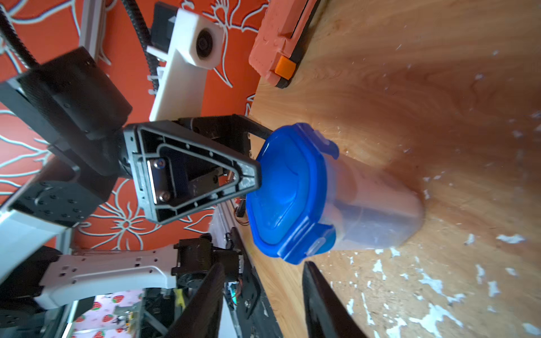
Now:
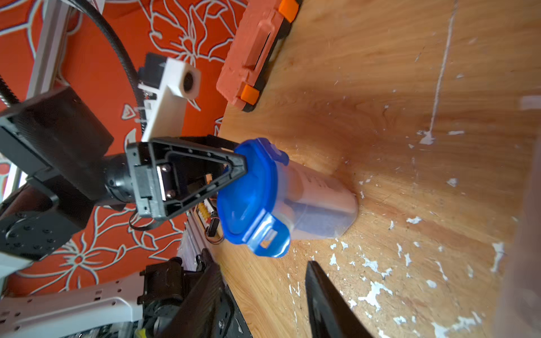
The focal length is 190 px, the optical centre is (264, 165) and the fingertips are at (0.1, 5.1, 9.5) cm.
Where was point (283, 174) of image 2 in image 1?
[332, 170]
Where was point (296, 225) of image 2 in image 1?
[347, 234]
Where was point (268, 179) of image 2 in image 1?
[313, 177]
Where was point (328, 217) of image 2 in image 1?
[386, 224]
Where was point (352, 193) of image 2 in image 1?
[412, 192]
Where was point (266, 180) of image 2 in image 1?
[310, 178]
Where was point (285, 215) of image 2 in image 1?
[336, 223]
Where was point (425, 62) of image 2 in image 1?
out of view
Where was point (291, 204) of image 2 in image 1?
[342, 209]
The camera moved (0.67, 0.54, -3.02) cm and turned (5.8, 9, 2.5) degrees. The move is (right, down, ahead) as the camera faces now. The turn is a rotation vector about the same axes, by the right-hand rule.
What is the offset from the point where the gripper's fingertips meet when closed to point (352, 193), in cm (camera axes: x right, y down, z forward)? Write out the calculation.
In image 1: (412, 192)
Lens distortion: small
Corrected for the turn = (412, 192) rotated by (-5.8, -9, -2.5) degrees = (372, 203)
Parallax in x = 372 - 352 = 20 px
Pixels from centre = 372 - 264 = 108 px
Depth = (focal length * move right - pixels from centre * move ahead) / parallax = (190 * 0.67 - 108 * (-3.02)) / 20 = (127.3 - (-326.16)) / 20 = 453.46 / 20 = 22.7 cm
Right of the camera = (x - centre x) * depth / focal length = (352 - 264) * 22.7 / 190 = 10.5 cm
Down from the camera = (y - centre y) * depth / focal length = (193 - 165) * 22.7 / 190 = 3.3 cm
Offset = (right, down, depth) - fingertips = (10.5, 3.3, 22.7) - (0.1, 5.1, 9.5) = (10.4, -1.8, 13.2) cm
Between the fingers? no
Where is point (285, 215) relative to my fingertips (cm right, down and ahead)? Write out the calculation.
In image 1: (336, 223)
Lens distortion: small
Corrected for the turn = (336, 223) rotated by (-5.8, -9, -2.5) degrees = (308, 239)
Parallax in y = 239 - 215 = 24 px
Pixels from centre = 239 - 165 = 74 px
Depth = (focal length * move down - pixels from centre * move ahead) / parallax = (190 * 0.54 - 74 * (-3.02)) / 24 = (102.6 - (-223.48)) / 24 = 326.08 / 24 = 13.6 cm
Right of the camera: about 1.5 cm
Down from the camera: about 3.4 cm
Offset = (right, down, depth) - fingertips = (1.5, 3.4, 13.6) - (0.1, 5.1, 9.5) = (1.4, -1.7, 4.1) cm
Between the fingers? no
